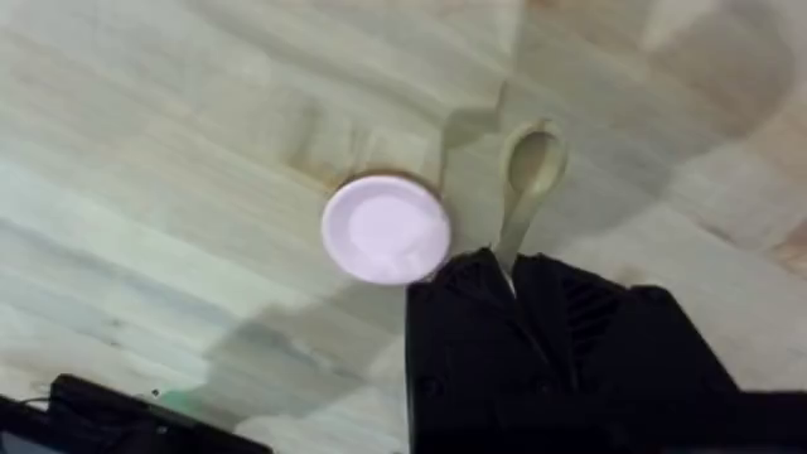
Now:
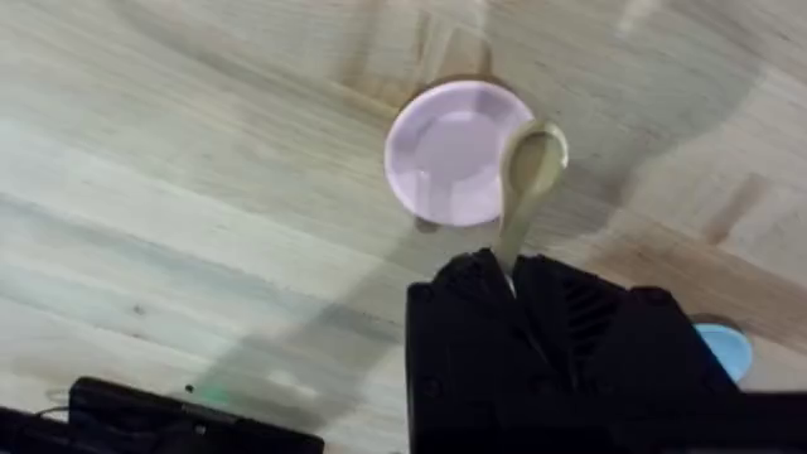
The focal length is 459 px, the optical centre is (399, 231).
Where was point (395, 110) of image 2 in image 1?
[332, 189]
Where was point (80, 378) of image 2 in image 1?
[61, 375]
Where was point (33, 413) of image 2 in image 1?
[19, 400]
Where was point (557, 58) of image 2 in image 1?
[462, 163]
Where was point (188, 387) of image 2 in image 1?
[154, 392]
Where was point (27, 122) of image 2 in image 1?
[34, 169]
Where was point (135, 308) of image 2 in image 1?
[114, 322]
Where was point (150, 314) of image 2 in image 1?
[125, 328]
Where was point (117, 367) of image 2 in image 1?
[95, 368]
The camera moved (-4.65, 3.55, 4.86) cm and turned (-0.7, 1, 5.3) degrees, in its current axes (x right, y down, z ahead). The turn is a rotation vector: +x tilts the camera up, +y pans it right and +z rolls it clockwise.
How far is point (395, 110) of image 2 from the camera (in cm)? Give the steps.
In image 1: (332, 189)
Lens distortion: small
Corrected for the turn = (332, 189) rotated by (0.7, -1, -5.3) degrees = (320, 190)
Parallax in y = 190 - 110 = 80 px
Pixels from centre = 190 - 231 = -41 px
Depth = (focal length × move down - pixels from centre × move ahead) / parallax = (459 × 3.55 - (-41) × 4.86) / 80 = (1629.45 - (-199.26)) / 80 = 1828.71 / 80 = 22.9 cm
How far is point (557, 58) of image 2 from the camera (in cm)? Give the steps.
In image 1: (462, 163)
Lens distortion: small
Corrected for the turn = (462, 163) rotated by (0.7, -1, -5.3) degrees = (447, 152)
Parallax in x = 447 - 557 = -110 px
Pixels from centre = 447 - 399 = 48 px
Depth = (focal length × move right - pixels from centre × move ahead) / parallax = (459 × (-4.65) - 48 × 4.86) / (-110) = (-2134.35 - 233.28) / (-110) = -2367.63 / (-110) = 21.5 cm
